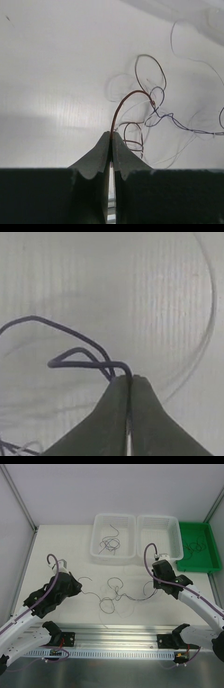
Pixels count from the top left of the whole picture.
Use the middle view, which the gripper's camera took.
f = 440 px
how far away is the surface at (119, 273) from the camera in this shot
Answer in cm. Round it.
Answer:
29 cm
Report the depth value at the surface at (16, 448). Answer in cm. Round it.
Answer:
30 cm
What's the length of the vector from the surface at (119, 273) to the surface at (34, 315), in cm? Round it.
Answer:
6 cm
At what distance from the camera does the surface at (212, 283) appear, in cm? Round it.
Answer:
29 cm
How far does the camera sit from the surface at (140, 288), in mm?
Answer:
287 mm
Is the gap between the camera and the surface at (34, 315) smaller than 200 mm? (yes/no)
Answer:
No
